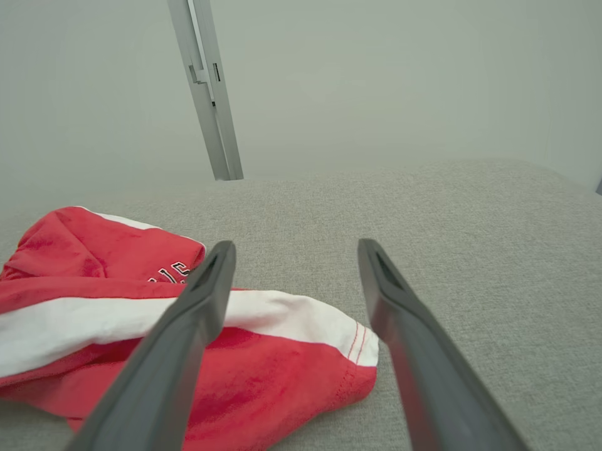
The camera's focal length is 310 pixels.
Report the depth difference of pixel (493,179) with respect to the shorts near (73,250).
Around 0.167m, I think.
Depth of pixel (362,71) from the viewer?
Depth: 0.647m.
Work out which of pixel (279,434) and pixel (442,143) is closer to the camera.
Pixel (279,434) is closer to the camera.
